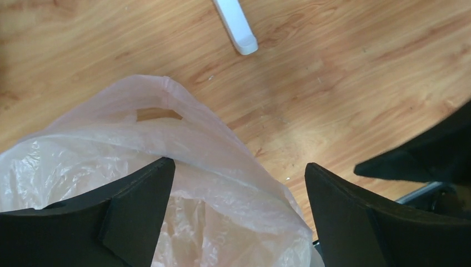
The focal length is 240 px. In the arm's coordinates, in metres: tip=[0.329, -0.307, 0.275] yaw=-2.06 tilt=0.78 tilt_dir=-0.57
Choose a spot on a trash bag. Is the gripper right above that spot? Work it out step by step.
Trash bag: at (59, 161)
Going straight down, the gripper lands at: (227, 132)
Gap right in the picture ≈ -0.176 m
Gap up in the picture ≈ -0.020 m
Picture right, in the arm's axes = (cos(yaw), sin(yaw)) = (cos(-2.06), sin(-2.06)) = (-0.470, -0.883)
Picture up, in the arm's axes = (-sin(yaw), cos(yaw)) = (0.883, -0.470)
Move = gap right * picture right + gap up * picture up = -0.176 * (-0.470, -0.883) + (-0.020) * (0.883, -0.470) = (0.065, 0.165) m
New position = tip + move = (0.329, -0.307) + (0.065, 0.165) = (0.394, -0.142) m
Length of the move = sqrt(0.065^2 + 0.165^2) = 0.177 m
Lined up (within 0.02 m)? 0.177 >= 0.02, so no
